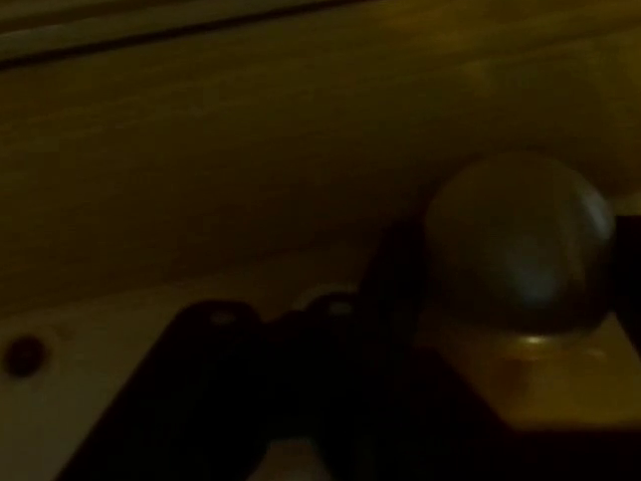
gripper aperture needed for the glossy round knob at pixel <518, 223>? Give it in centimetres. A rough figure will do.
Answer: Around 4 cm across.
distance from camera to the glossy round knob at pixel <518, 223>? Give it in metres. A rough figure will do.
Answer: The depth is 0.15 m.
